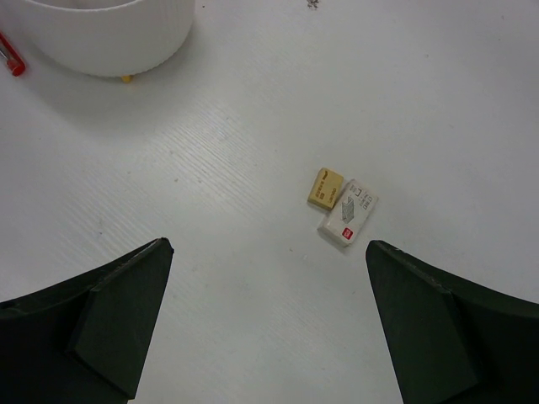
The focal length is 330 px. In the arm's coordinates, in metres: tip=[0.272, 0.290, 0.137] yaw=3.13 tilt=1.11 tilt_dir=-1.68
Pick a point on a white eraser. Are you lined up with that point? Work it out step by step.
White eraser: pixel (356, 202)
Going straight down, the gripper lands at: (239, 264)
Gap right in the image ≈ 0.100 m
Gap up in the image ≈ 0.053 m
Image right, in the arm's axes = (cos(yaw), sin(yaw)) = (cos(3.13), sin(3.13)) = (-1.000, 0.012)
Image up, in the arm's axes = (-sin(yaw), cos(yaw)) = (-0.012, -1.000)
Move = gap right × image right + gap up × image up = 0.100 × (-1.000, 0.012) + 0.053 × (-0.012, -1.000) = (-0.101, -0.052) m
Goal = tip + move = (0.272, 0.290) + (-0.101, -0.052) = (0.171, 0.238) m
Length of the move = √((-0.101)² + (-0.052)²) = 0.114 m
Lined up (within 0.02 m)? 0.114 ≥ 0.02, so no
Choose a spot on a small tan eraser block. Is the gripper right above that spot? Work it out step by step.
Small tan eraser block: pixel (326, 187)
Going straight down, the gripper lands at: (239, 264)
Gap right in the image ≈ 0.074 m
Gap up in the image ≈ 0.066 m
Image right, in the arm's axes = (cos(yaw), sin(yaw)) = (cos(3.13), sin(3.13)) = (-1.000, 0.012)
Image up, in the arm's axes = (-sin(yaw), cos(yaw)) = (-0.012, -1.000)
Move = gap right × image right + gap up × image up = 0.074 × (-1.000, 0.012) + 0.066 × (-0.012, -1.000) = (-0.075, -0.065) m
Goal = tip + move = (0.272, 0.290) + (-0.075, -0.065) = (0.197, 0.225) m
Length of the move = √((-0.075)² + (-0.065)²) = 0.099 m
Lined up (within 0.02 m)? 0.099 ≥ 0.02, so no
